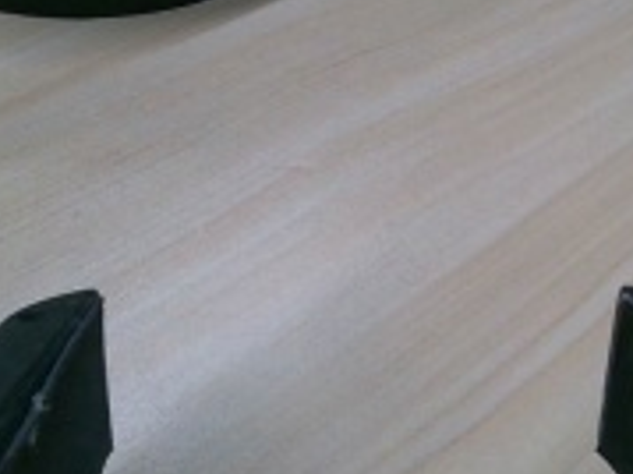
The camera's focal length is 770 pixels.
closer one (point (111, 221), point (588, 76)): point (111, 221)
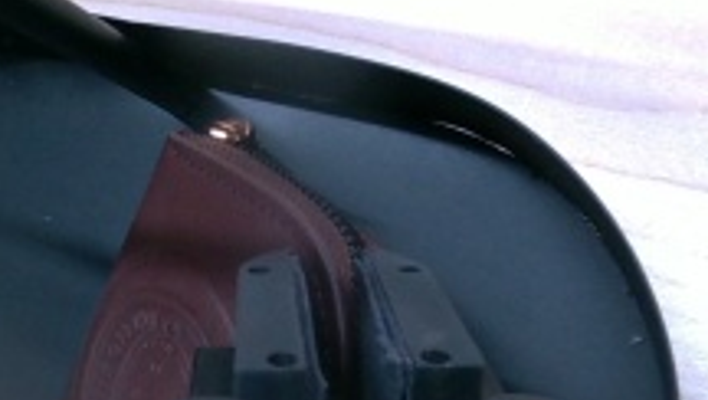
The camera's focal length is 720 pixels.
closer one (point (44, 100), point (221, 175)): point (221, 175)
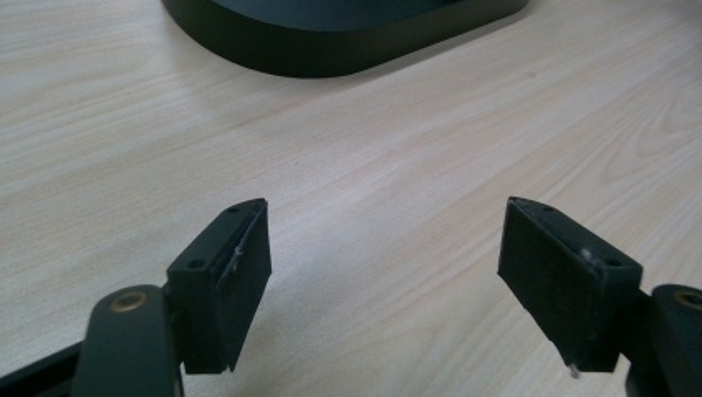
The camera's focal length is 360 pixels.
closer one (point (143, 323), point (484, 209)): point (143, 323)
